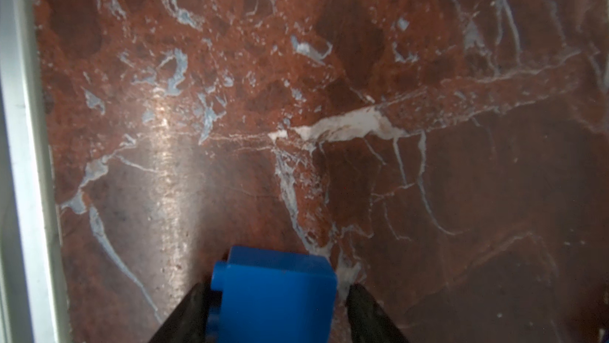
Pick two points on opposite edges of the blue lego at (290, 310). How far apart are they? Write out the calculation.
Actual size ≈ 3.8 cm
Edges: (221, 302), (332, 316)
Size in the image = √((332 − 221)² + (316 − 302)²) = 112 px
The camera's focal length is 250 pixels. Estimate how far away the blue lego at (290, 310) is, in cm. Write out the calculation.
Distance from the camera = focal length × actual size ÷ size in the image = 250 × 3.8 ÷ 112 = 8.5 cm
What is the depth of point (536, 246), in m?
0.108
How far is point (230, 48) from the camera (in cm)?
9.4
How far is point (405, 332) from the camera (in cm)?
10.5
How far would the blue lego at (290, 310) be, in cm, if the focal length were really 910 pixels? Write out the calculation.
Distance from the camera = focal length × actual size ÷ size in the image = 910 × 3.8 ÷ 112 = 30.9 cm
